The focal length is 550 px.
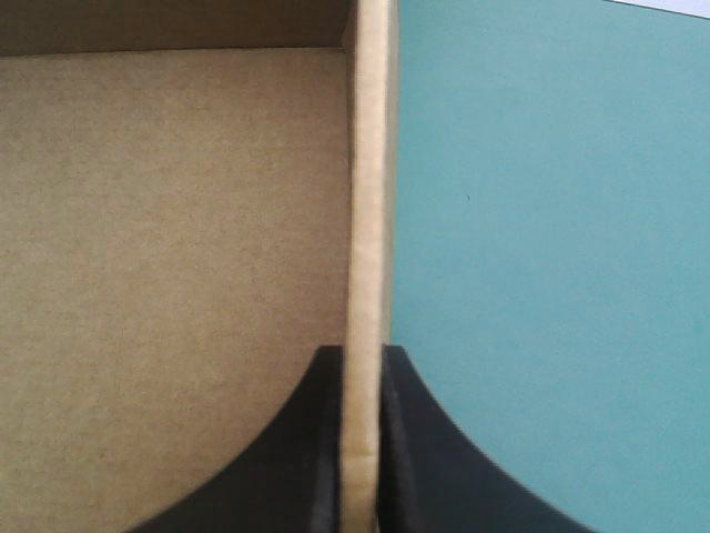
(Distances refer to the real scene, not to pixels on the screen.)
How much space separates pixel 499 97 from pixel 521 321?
177 mm

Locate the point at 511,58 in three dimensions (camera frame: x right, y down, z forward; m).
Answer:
(0.126, -0.145, 0.439)

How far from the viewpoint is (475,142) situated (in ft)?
1.340

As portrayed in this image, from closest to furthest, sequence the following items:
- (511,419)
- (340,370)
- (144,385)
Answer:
(340,370) → (144,385) → (511,419)

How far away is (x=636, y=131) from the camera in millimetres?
406

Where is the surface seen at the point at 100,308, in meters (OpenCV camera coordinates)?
(-0.076, 0.020, 0.167)

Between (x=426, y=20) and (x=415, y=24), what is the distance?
0.035ft

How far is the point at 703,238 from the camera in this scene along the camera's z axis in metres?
0.370

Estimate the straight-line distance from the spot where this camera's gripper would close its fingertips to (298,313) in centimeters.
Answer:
4.4

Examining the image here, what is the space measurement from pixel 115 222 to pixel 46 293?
0.099 ft

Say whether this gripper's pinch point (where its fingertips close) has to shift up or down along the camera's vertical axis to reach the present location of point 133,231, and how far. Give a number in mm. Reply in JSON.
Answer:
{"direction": "up", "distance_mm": 35}

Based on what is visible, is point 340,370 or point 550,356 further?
point 550,356

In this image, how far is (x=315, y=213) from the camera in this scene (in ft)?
0.542

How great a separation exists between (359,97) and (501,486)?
0.208ft

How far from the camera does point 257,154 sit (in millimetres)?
170

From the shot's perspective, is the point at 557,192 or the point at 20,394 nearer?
the point at 20,394

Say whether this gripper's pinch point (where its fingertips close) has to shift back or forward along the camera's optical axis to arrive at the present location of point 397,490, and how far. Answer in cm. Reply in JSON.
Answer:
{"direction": "back", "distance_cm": 4.9}

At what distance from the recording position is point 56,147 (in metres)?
0.176

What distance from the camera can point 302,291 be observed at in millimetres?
162

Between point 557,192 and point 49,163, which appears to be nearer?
point 49,163

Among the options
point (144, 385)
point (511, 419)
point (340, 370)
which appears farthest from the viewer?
point (511, 419)

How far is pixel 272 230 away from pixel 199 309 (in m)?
0.032

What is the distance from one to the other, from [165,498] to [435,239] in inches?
10.13

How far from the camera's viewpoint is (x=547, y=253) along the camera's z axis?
1.216ft

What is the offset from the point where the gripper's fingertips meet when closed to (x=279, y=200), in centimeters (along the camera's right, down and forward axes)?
(-2.4, -4.4, 4.4)

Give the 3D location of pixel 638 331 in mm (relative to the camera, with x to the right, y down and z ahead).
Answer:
(178, 57, 347)

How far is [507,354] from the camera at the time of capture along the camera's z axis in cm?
34.5
